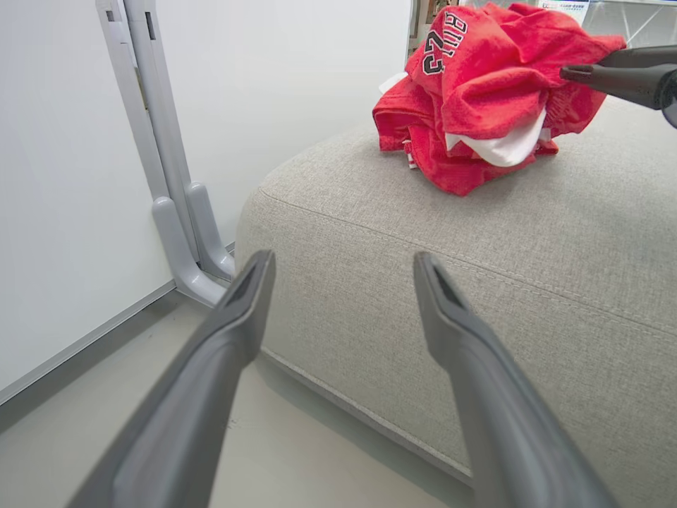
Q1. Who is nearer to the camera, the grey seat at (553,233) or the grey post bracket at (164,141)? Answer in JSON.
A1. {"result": "grey seat"}

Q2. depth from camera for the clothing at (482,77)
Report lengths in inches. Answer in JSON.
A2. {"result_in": 9.9}

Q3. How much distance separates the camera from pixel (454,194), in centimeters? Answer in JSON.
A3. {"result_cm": 32.2}

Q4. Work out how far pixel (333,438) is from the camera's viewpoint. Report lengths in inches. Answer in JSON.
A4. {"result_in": 18.9}

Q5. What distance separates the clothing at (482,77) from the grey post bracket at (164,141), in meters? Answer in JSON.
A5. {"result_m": 0.481}

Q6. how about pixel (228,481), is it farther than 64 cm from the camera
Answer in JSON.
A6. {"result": false}

